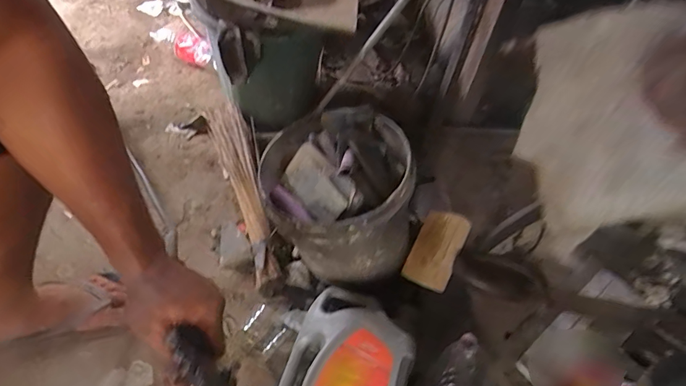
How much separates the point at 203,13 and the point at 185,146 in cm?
32.8

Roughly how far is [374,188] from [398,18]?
931 mm

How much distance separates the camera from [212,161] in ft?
3.45

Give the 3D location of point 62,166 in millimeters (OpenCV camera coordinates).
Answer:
(-256, -24, 391)

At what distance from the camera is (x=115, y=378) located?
0.70 m

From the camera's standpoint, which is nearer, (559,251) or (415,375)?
(559,251)

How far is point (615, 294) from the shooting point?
769mm

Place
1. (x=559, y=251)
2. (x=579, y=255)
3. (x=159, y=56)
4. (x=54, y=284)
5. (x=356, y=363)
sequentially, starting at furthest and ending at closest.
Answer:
(x=159, y=56)
(x=579, y=255)
(x=54, y=284)
(x=356, y=363)
(x=559, y=251)

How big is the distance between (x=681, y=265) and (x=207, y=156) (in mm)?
1021

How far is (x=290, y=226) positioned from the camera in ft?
2.22

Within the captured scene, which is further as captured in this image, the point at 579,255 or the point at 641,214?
the point at 579,255

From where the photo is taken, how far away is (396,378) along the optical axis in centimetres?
64.6

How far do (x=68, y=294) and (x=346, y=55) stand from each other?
3.280ft

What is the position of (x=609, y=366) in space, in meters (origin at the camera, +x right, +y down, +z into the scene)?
(0.419, 0.273, 0.674)

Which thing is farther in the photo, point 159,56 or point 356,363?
point 159,56

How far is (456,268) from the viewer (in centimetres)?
77.3

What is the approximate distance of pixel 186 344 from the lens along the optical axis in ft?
1.37

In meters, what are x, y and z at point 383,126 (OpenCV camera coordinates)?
(0.072, -0.119, 0.765)

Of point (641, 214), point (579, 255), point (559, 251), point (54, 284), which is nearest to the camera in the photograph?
point (641, 214)

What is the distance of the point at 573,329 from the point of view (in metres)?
0.72

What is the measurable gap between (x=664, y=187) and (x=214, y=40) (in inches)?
34.47

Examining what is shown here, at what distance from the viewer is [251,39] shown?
90.3 cm

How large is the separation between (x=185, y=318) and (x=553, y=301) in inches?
23.87
